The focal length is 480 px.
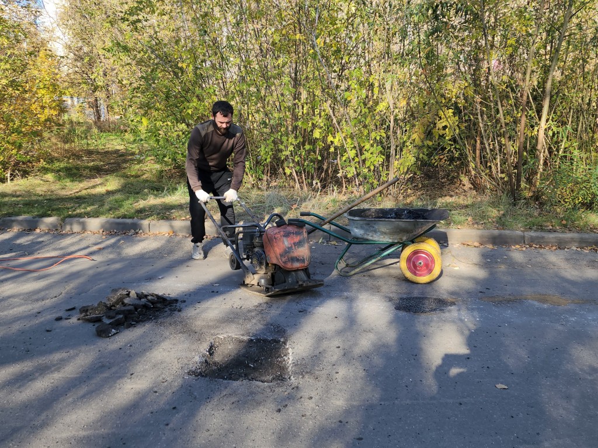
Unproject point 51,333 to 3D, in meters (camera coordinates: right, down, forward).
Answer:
(-1.97, 0.87, 3.86)

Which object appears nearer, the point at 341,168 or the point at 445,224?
the point at 445,224

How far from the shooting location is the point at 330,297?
4656 mm

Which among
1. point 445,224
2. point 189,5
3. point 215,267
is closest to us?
point 215,267

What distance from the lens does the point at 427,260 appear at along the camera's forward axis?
16.0 feet

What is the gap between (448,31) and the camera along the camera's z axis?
7.37 metres

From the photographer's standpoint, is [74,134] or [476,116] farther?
[74,134]

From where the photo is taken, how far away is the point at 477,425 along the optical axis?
2.65 metres

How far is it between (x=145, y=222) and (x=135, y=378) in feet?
15.4

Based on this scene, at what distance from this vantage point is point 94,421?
2.74 meters

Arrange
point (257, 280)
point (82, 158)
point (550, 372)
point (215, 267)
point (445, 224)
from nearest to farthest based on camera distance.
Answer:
point (550, 372) < point (257, 280) < point (215, 267) < point (445, 224) < point (82, 158)

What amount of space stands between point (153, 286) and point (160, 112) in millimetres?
4995

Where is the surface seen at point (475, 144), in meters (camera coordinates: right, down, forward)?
(3.13, -1.41, 8.60)

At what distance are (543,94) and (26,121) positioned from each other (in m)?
10.2

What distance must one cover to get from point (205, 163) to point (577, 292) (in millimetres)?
4194

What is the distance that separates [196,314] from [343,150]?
16.4 ft

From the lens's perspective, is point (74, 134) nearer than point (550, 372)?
No

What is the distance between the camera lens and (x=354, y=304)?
176 inches

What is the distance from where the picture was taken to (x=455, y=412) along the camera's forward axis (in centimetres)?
277

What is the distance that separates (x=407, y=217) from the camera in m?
5.10

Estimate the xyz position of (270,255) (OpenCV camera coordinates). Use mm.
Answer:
(-267, 289, 4480)

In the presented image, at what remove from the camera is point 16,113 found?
10414 mm

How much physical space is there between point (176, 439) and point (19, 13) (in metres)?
12.2
